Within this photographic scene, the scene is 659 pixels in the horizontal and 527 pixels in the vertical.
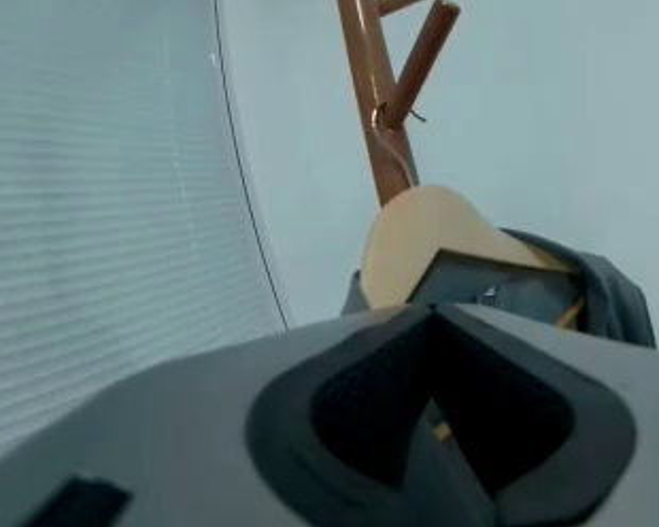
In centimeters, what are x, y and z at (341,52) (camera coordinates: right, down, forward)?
(0.3, -53.1, 70.9)

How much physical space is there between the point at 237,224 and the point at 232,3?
55.1 cm

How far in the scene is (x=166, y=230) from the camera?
603 mm

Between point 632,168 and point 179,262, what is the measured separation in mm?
928

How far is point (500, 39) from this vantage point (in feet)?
1.633

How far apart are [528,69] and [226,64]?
0.693m

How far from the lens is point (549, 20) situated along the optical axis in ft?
1.394

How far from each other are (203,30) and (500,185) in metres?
0.764

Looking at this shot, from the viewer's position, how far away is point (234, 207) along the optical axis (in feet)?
2.312

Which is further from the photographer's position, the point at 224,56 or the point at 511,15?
the point at 224,56

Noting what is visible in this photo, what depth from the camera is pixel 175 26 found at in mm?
546

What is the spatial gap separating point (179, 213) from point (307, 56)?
52.7 cm

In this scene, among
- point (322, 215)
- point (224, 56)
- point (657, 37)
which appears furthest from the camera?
point (322, 215)

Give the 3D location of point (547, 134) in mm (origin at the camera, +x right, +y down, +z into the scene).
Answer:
(448, -247, 524)

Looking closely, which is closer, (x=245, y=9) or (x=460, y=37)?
(x=460, y=37)

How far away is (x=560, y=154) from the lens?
524 mm

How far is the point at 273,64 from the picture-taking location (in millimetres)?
777

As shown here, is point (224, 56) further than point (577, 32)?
Yes

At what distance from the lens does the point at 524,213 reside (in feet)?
2.005

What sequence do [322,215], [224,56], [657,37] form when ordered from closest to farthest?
[657,37], [224,56], [322,215]

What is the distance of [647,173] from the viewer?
0.435m

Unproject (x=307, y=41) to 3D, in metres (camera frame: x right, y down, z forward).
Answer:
(-0.095, -0.588, 0.751)

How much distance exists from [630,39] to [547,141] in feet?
0.988
